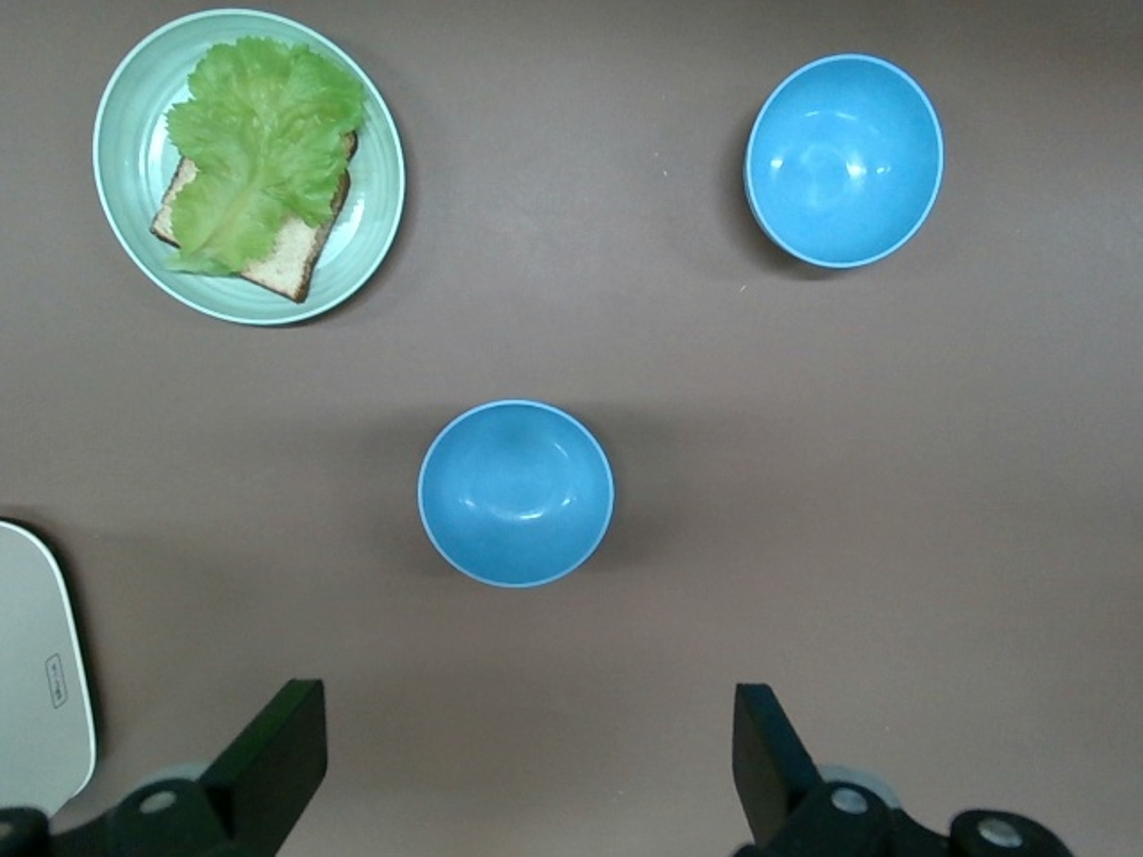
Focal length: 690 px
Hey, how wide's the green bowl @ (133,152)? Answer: 205 millimeters.
